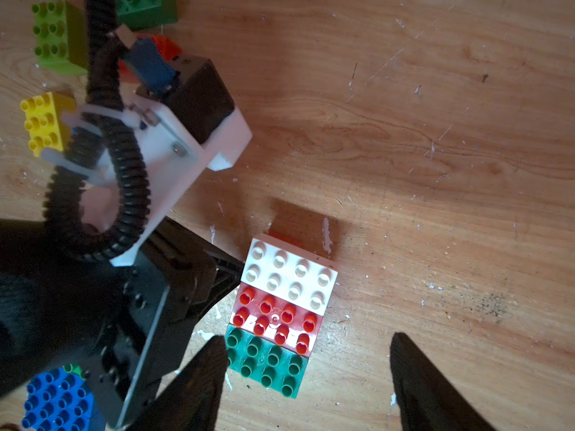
Forward gap along the approach axis between gripper tips and the lime brick seen at 59,29?
A. 31 cm
B. 18 cm
=> B. 18 cm
With 3 cm more along my pointing direction, would I still be short of the white studded plastic brick seen at 282,270?
A. Yes
B. No
=> A. Yes
Checking alignment with the red studded plastic brick seen at 267,316: does the arm go left or right?
A. left
B. right
=> A. left
pointing line of jaws within 1 cm of the white studded plastic brick seen at 282,270
A. No
B. Yes
=> A. No
The yellow brick seen at 42,108 — depth?
A. 13 cm
B. 8 cm
C. 4 cm
D. 22 cm
=> D. 22 cm
